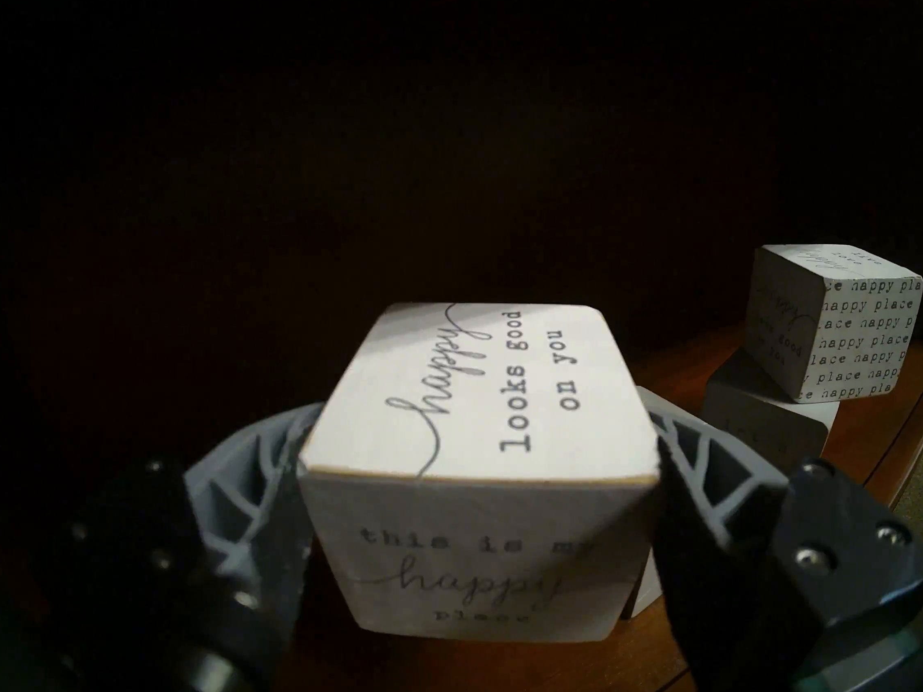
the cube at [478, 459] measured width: 7.6 centimetres
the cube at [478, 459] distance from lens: 8.2 centimetres
